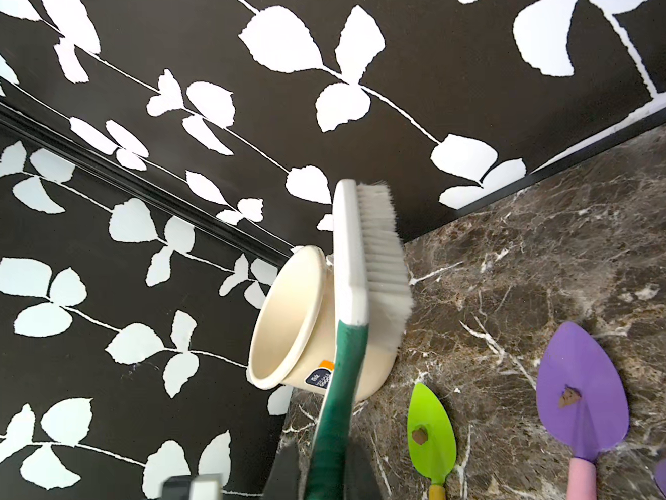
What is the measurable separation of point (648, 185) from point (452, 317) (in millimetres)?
243

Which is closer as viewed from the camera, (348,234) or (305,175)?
(348,234)

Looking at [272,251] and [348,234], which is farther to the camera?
[272,251]

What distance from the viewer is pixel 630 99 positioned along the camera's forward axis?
15.49 inches

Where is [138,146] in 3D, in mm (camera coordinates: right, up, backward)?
(-389, 193, -665)

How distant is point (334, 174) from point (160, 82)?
305mm

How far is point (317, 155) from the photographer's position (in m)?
0.572

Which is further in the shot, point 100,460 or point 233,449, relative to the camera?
point 233,449

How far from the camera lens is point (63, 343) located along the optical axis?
0.619m

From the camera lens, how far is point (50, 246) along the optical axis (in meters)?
0.651

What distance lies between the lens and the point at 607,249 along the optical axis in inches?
13.78

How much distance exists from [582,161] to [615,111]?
59mm

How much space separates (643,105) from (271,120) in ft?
1.520

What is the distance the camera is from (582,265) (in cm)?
36.4

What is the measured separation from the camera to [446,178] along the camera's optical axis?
550 millimetres

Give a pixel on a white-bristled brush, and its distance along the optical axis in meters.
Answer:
(368, 266), 0.129 meters

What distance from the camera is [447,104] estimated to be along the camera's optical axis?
447 millimetres

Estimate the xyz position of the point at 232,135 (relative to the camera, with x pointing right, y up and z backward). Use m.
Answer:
(-0.173, 0.183, -0.579)
